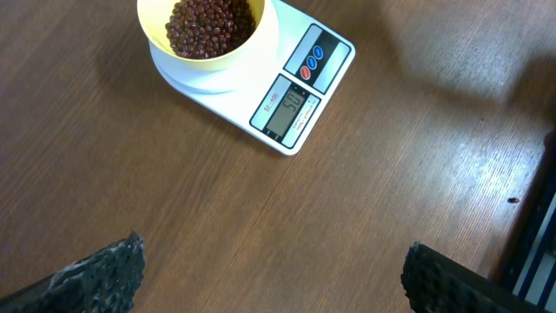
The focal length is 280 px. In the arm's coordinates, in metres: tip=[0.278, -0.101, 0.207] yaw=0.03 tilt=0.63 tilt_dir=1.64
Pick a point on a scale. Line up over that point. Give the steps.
Scale: pixel (269, 95)
Spot straight below the gripper: (281, 222)
Offset right in the picture ≈ -0.014 m
Offset up in the picture ≈ 0.137 m
Picture right, in the arm's axes = (cos(yaw), sin(yaw)) = (cos(0.03), sin(0.03)) = (1.000, 0.030)
Picture up, in the arm's axes = (-sin(yaw), cos(yaw)) = (-0.030, 1.000)
Move = offset right × picture right + offset up × picture up = -0.014 × (1.000, 0.030) + 0.137 × (-0.030, 1.000) = (-0.018, 0.137) m
New position = tip + move = (0.278, -0.101) + (-0.018, 0.137) = (0.260, 0.036) m
Length of the move = √((-0.018)² + 0.137²) = 0.138 m
Already lined up (within 0.02 m)? 0.138 ≥ 0.02, so no
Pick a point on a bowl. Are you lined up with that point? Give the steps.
Bowl: pixel (151, 25)
Spot straight below the gripper: (281, 222)
Offset right in the picture ≈ -0.126 m
Offset up in the picture ≈ 0.187 m
Picture right, in the arm's axes = (cos(yaw), sin(yaw)) = (cos(0.03), sin(0.03)) = (1.000, 0.030)
Picture up, in the arm's axes = (-sin(yaw), cos(yaw)) = (-0.030, 1.000)
Move = offset right × picture right + offset up × picture up = -0.126 × (1.000, 0.030) + 0.187 × (-0.030, 1.000) = (-0.132, 0.183) m
New position = tip + move = (0.278, -0.101) + (-0.132, 0.183) = (0.146, 0.082) m
Length of the move = √((-0.132)² + 0.183²) = 0.226 m
Lined up (within 0.02 m)? 0.226 ≥ 0.02, so no
